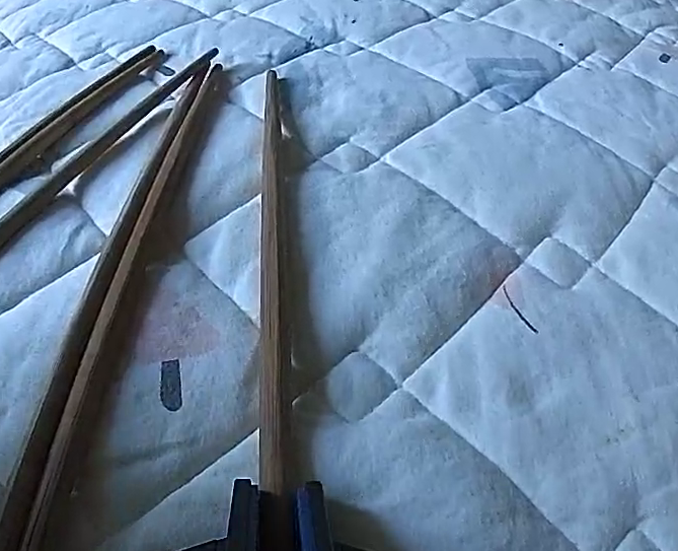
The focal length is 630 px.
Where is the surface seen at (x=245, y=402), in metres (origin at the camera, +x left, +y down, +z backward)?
(0.022, 0.029, -0.142)

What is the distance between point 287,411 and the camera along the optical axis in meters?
0.140

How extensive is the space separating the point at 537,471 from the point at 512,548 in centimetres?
2.0

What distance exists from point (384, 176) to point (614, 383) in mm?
100

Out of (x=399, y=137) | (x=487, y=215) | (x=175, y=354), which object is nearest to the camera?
(x=175, y=354)

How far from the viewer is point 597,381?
146 millimetres

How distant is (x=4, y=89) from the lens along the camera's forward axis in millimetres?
275

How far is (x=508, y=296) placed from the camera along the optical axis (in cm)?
16.7

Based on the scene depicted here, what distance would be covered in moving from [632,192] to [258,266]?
132 mm

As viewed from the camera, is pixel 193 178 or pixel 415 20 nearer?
pixel 193 178

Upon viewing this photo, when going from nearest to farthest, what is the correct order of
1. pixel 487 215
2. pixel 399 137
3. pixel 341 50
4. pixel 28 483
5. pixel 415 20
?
pixel 28 483 < pixel 487 215 < pixel 399 137 < pixel 341 50 < pixel 415 20

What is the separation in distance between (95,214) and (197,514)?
115mm

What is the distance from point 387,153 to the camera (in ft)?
0.709

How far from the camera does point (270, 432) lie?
0.132 meters

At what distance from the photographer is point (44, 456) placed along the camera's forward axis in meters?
0.128

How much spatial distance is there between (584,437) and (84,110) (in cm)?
22.2

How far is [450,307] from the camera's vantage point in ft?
0.537

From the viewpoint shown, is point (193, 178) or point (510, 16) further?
point (510, 16)

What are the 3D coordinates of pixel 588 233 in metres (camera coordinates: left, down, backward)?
(-0.079, -0.014, -0.186)

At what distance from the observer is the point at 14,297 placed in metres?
0.168

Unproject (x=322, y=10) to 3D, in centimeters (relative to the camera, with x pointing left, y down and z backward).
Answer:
(0.6, -14.4, -31.8)

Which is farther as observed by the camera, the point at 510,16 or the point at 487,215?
the point at 510,16

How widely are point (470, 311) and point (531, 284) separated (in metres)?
0.022
